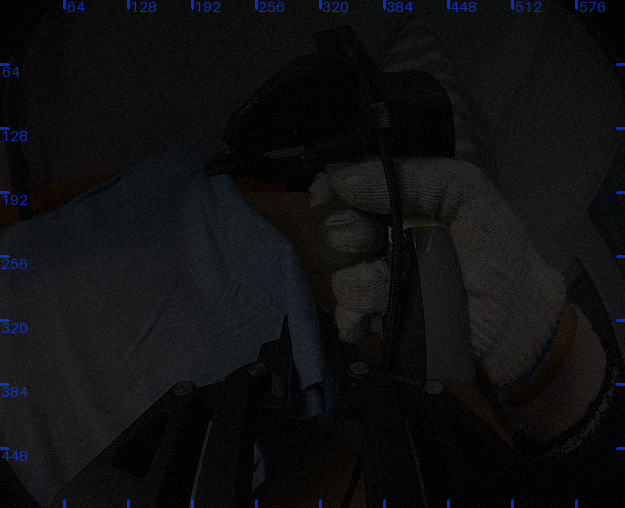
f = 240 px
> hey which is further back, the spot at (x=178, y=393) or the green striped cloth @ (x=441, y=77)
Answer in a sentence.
Of the spot at (x=178, y=393) and the green striped cloth @ (x=441, y=77), the camera is farther from the green striped cloth @ (x=441, y=77).
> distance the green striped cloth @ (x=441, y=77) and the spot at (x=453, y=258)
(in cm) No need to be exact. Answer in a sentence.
Measured in 3D, the distance from the green striped cloth @ (x=441, y=77) to the spot at (x=453, y=258) is 32 centimeters.
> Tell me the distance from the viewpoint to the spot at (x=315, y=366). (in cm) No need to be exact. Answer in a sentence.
The spot at (x=315, y=366) lies at roughly 8 centimeters from the camera.
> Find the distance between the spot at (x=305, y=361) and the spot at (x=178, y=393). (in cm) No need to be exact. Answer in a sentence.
The spot at (x=305, y=361) and the spot at (x=178, y=393) sit about 5 centimeters from each other.
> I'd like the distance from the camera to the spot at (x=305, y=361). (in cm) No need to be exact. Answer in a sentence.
The camera's distance to the spot at (x=305, y=361) comes out to 9 centimeters.
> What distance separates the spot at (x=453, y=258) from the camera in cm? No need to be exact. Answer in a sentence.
The camera sees the spot at (x=453, y=258) at a depth of 9 centimeters.
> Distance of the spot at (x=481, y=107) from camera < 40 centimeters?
nope
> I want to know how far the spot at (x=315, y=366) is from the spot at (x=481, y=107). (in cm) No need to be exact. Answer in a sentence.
The actual distance between the spot at (x=315, y=366) and the spot at (x=481, y=107) is close to 87 centimeters.
